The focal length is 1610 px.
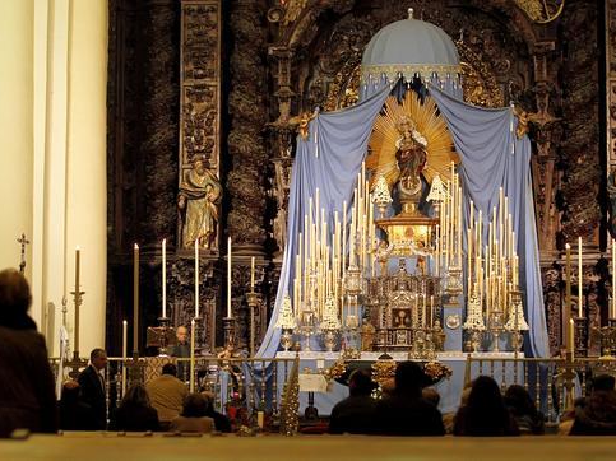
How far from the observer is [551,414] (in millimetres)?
20730

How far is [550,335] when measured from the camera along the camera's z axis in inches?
952

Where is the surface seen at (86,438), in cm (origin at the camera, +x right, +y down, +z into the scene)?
(-98, 92, 709)

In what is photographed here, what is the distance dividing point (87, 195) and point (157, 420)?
10.1 m

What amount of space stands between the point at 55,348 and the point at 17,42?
163 inches

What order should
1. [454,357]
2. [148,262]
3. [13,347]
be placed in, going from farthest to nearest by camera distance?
1. [148,262]
2. [454,357]
3. [13,347]

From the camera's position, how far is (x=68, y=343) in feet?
66.8

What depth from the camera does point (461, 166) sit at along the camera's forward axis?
2420cm

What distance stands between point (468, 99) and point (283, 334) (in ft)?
17.4

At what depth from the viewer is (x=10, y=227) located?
61.5 ft

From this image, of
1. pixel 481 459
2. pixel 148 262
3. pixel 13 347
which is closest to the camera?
pixel 481 459

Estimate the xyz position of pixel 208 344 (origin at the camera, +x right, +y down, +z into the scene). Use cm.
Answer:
(-150, 172, 2431)

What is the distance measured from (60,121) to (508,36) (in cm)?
746

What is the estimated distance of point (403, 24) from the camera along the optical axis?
2402cm

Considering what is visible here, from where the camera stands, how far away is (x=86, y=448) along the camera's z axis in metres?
6.31

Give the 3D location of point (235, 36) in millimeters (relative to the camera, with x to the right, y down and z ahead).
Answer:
(-1154, -3088, 25574)

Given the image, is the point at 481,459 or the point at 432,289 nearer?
the point at 481,459

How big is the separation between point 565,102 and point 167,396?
11537mm

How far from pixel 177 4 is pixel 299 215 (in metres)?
4.25

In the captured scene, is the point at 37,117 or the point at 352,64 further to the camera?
the point at 352,64

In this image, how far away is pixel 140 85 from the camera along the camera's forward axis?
1014 inches

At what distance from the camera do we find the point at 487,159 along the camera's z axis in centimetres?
2382
